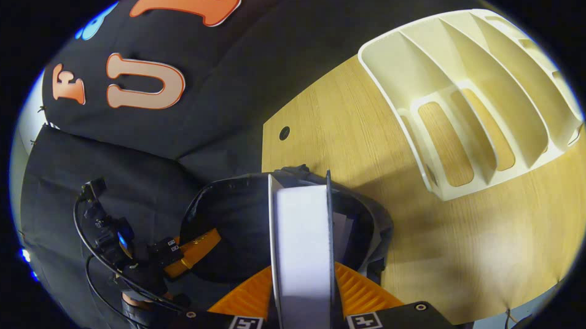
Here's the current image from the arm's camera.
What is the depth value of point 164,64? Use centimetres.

Around 40.7 cm.

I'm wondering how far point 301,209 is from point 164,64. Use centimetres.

My estimate is 60.6 cm.

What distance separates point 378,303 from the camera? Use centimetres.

Somewhere near 6.8 cm.

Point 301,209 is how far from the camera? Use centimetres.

About 11.0 cm.

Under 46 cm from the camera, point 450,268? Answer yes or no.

Yes.

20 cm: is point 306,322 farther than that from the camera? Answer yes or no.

No.

